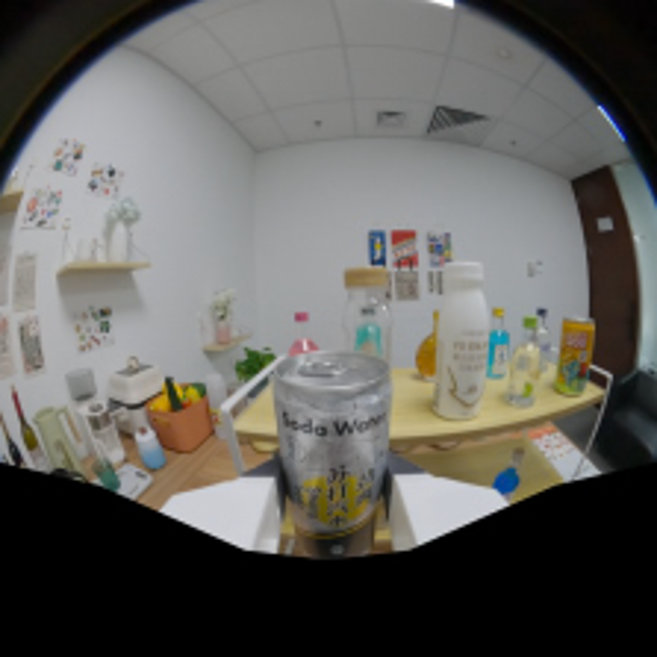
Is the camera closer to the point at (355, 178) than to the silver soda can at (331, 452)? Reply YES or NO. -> NO.
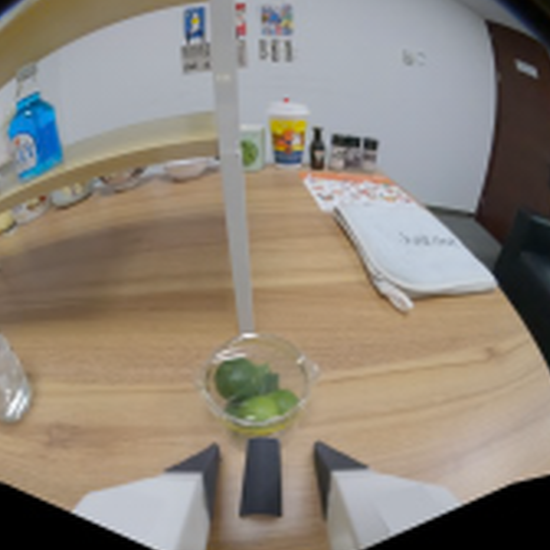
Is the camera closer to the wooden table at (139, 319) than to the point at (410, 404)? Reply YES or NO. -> NO.
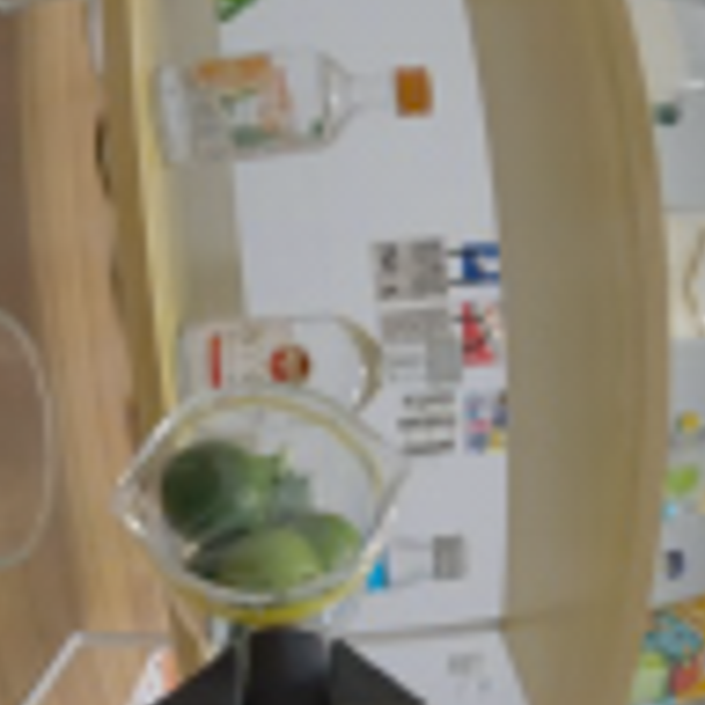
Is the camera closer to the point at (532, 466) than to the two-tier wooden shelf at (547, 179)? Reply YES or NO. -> NO.
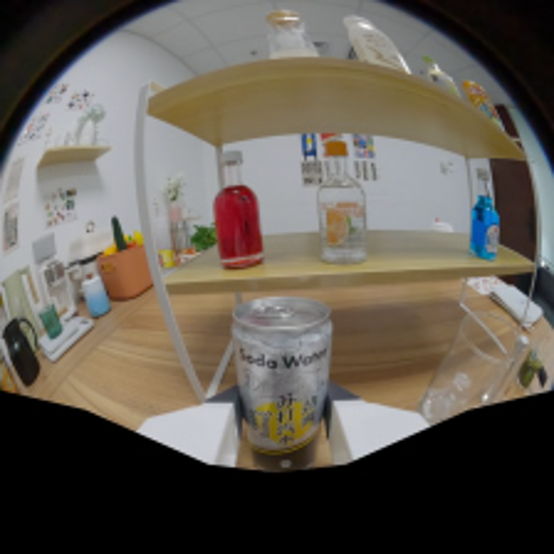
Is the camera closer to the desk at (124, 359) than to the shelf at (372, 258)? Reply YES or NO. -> NO.
